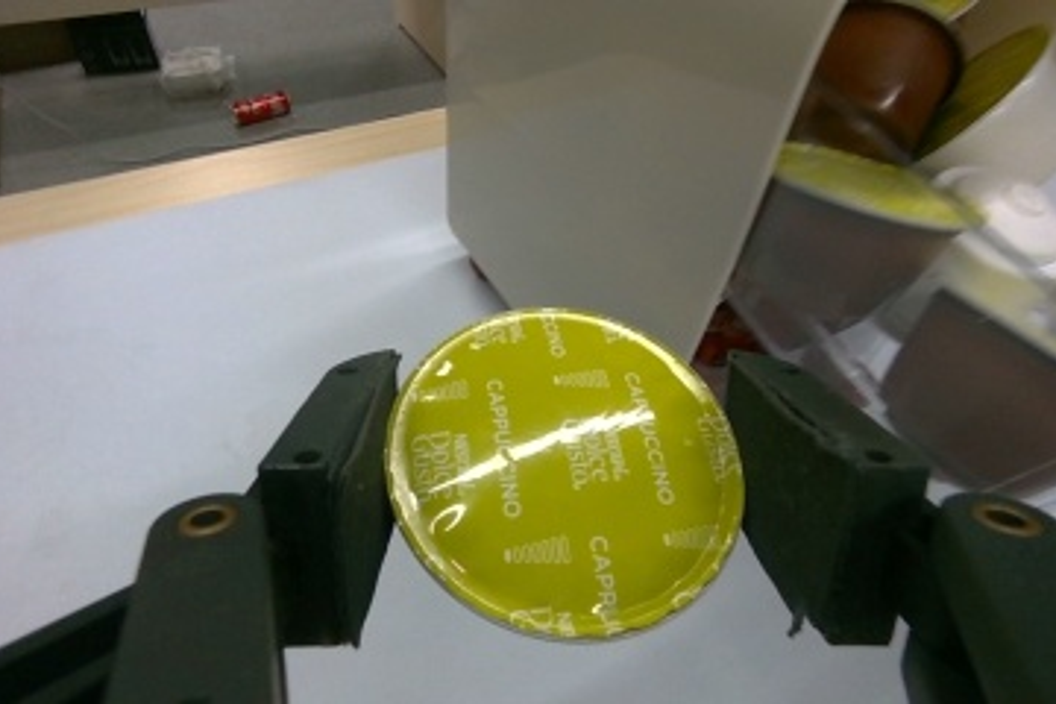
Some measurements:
Give me the width of the yellow cappuccino capsule at (564, 459), please. Round it.
Answer: 5 cm
How far back from the lens is the yellow cappuccino capsule at (564, 459)? Round it.
Answer: 9 cm
